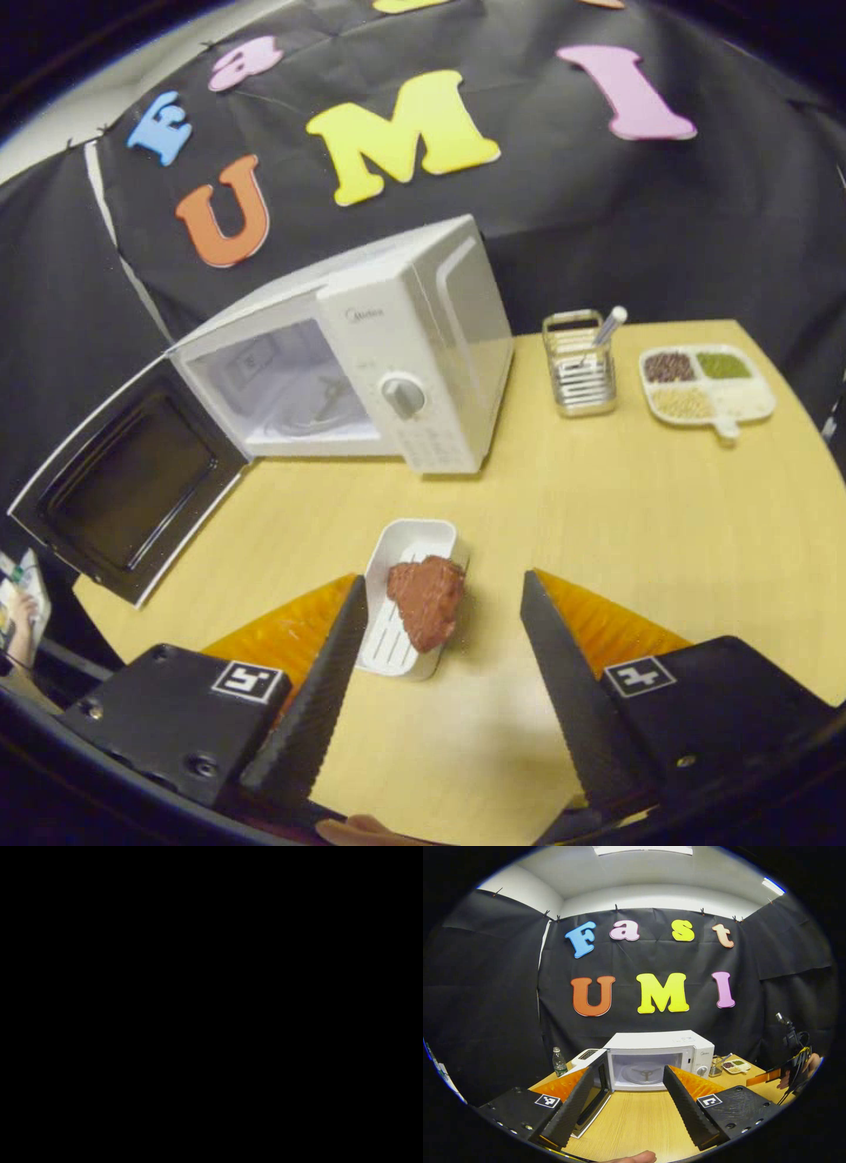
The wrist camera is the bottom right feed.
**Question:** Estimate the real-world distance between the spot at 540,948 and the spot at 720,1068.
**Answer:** around 1464 millimetres

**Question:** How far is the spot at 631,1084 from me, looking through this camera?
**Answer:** around 466 millimetres

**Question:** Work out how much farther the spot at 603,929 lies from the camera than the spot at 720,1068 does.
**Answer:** around 393 millimetres

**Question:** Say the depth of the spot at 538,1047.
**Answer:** around 774 millimetres

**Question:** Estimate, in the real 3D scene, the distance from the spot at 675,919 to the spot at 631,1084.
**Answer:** around 1244 millimetres

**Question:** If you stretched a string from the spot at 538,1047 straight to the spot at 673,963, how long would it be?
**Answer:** around 1148 millimetres

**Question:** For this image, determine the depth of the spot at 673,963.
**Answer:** around 894 millimetres

